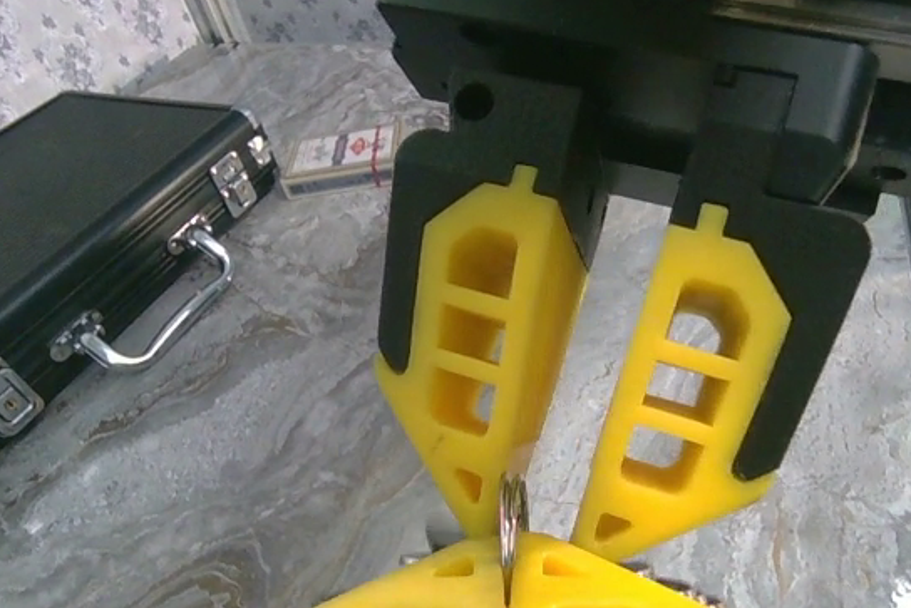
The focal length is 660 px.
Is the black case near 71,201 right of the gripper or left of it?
left
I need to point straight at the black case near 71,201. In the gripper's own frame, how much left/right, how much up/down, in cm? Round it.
left by 27 cm, down by 3 cm
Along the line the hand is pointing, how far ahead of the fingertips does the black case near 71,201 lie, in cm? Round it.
32 cm
